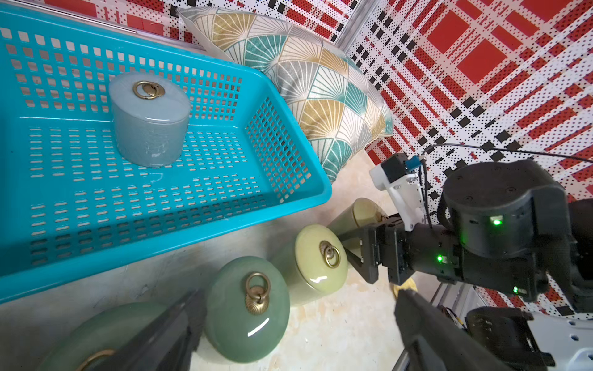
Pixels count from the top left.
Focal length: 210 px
Operator: Please tell me the depth of point [207, 37] as seen from the camera. Measure in cm. Round it.
Robot: 39 cm
Operator: Camera distance of point [247, 358], in cm? Round it.
Robot: 16 cm
Operator: farther from camera: point [358, 145] than point [119, 113]?
Robot: Yes
Operator: How far is point [207, 37] away from point [119, 113], in cm? Round it.
Robot: 25 cm
